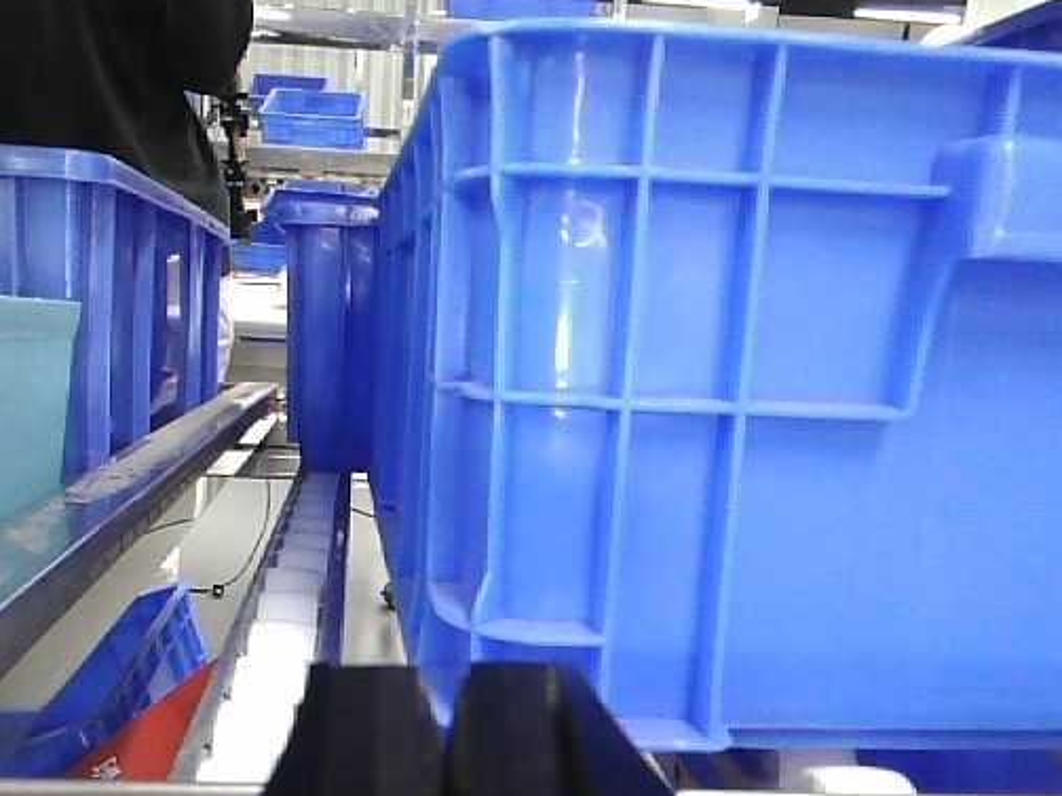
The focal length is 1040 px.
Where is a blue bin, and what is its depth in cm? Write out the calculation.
Position in the image: (759, 387)
Endpoints: (745, 32), (745, 744)
Apparent span = 744 - 32 = 712 px
Physical span ≈ 18.0 cm
Distance from the camera = focal length × physical span / apparent span = 1040 × 18.0 / 712 = 26.3 cm
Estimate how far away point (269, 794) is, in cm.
8.9
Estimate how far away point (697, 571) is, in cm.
26.7
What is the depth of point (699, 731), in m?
0.27
